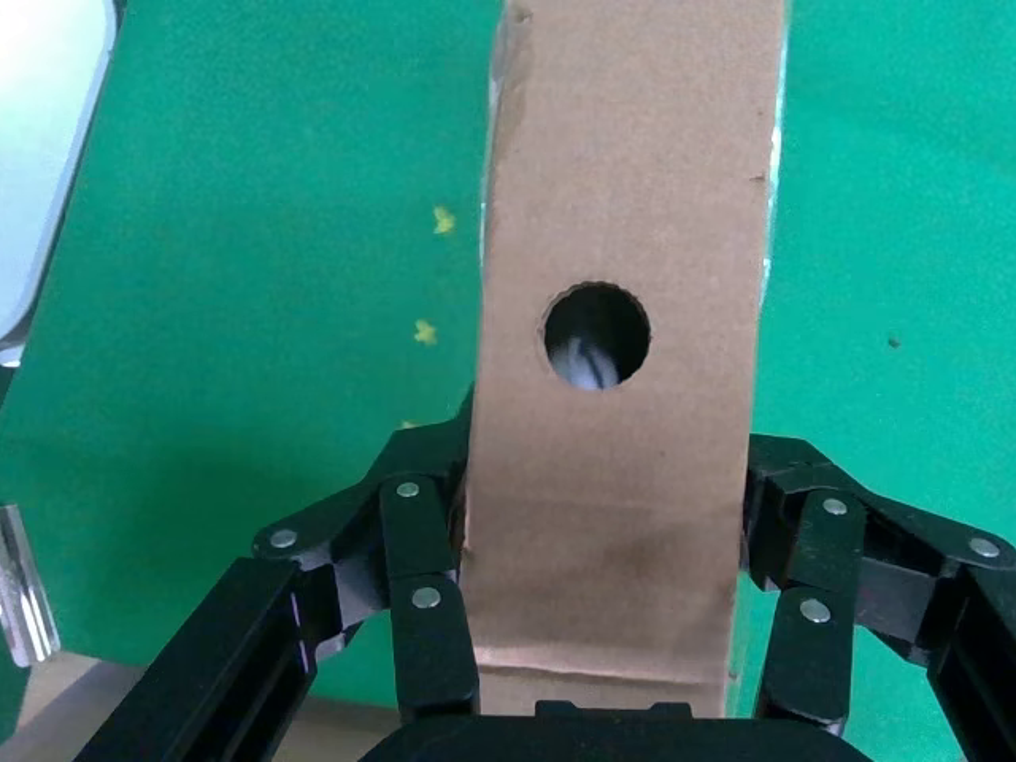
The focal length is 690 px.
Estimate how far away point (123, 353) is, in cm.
35.8
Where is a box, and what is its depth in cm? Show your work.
Location: (623, 318)
Endpoints: (480, 347), (754, 363)
Apparent size = √((754 - 480)² + (363 - 347)²) = 274 px
Real size ≈ 4.7 cm
Depth = focal length × real size / apparent size = 690 × 4.7 / 274 = 11.8 cm
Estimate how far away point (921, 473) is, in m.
0.398
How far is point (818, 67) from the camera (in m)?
0.400
